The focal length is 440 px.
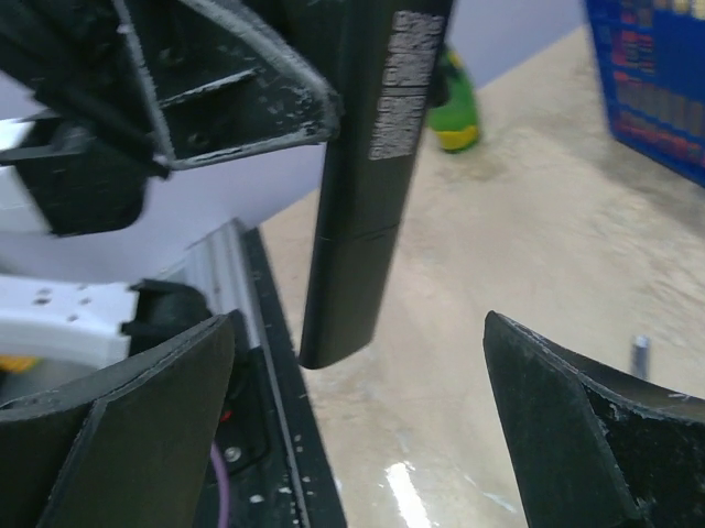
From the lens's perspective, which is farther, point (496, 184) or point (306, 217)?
point (306, 217)

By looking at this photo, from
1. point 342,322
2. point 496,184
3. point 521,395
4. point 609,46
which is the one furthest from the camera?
point 496,184

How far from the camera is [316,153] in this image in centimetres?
64.8

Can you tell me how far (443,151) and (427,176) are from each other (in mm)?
47

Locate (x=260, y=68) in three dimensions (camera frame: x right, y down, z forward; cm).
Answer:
(-2.9, -5.8, 12.3)

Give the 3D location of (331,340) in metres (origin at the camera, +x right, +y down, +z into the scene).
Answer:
(-0.011, 0.026, 0.164)

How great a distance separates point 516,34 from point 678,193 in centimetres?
36.4

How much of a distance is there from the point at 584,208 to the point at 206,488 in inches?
18.05

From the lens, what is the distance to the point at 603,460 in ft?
0.248

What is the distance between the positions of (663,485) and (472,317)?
0.355 metres

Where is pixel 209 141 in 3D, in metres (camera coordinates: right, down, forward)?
(-0.055, -0.047, 0.156)

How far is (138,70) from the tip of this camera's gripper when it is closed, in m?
0.118

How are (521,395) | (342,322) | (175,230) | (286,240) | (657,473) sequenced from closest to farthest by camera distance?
(657,473), (521,395), (342,322), (286,240), (175,230)

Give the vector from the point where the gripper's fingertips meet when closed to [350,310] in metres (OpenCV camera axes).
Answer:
(-0.002, -0.003, 0.014)

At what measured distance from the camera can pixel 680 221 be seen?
381 millimetres

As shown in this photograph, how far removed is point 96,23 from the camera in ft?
0.677

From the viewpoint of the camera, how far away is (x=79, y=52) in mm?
211

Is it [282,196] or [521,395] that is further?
[282,196]

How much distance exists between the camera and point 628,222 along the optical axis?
1.317ft

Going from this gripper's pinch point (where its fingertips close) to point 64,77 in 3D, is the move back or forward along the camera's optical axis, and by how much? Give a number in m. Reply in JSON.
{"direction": "forward", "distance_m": 0.067}

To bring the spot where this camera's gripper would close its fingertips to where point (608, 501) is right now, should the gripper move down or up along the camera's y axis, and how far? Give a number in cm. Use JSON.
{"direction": "down", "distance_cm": 2.2}

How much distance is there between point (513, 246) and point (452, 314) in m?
0.095

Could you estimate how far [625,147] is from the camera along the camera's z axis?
45.5cm

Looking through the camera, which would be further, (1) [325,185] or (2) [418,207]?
(2) [418,207]

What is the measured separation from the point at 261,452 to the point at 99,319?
0.613 feet

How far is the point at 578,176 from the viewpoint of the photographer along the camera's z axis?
1.502 feet

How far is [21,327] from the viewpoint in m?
0.325
